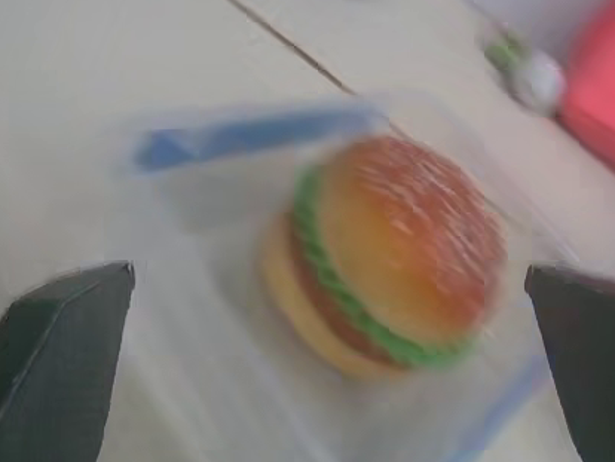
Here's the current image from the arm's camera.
Between the spot at (x=591, y=83) and the spot at (x=468, y=2), the nearer to the camera turns out to be the spot at (x=591, y=83).
The distance from the spot at (x=52, y=382) to the spot at (x=605, y=125) is 58.9 cm.
The depth of the spot at (x=605, y=125) is 55.4 cm.
Depth comparison of the spot at (x=468, y=323) and the spot at (x=52, y=382): the farther is the spot at (x=468, y=323).
The distance from the camera to the spot at (x=599, y=306) comes out to 8.3 cm.
The camera sees the spot at (x=599, y=330) at a depth of 8.2 cm.
